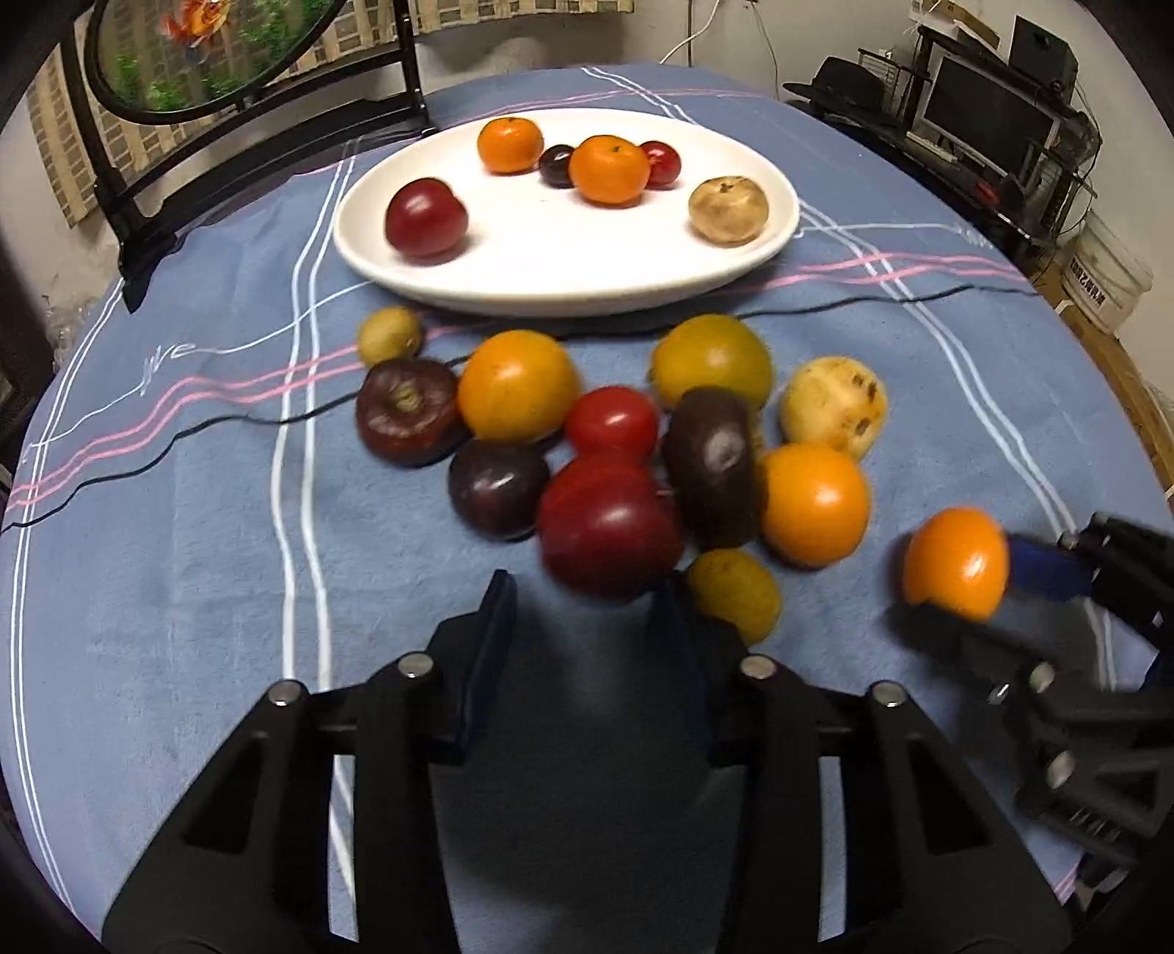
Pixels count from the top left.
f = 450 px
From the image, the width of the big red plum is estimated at 3 cm.
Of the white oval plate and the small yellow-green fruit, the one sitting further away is the white oval plate.
